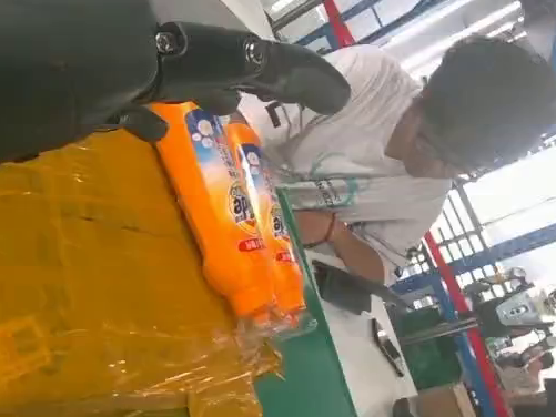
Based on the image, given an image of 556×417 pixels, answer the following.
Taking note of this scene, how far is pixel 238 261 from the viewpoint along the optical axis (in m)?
0.49

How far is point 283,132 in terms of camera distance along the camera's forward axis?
3.200 ft

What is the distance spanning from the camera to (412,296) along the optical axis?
2.05 meters

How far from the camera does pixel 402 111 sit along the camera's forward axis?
977 millimetres

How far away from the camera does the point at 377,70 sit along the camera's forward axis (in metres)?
0.98

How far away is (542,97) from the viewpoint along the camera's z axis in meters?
0.78

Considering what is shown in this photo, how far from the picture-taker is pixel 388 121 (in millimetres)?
986

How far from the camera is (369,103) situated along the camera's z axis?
3.219ft

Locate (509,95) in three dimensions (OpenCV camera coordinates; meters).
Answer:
(0.360, -0.175, 0.773)

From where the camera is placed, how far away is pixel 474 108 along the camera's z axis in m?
0.79
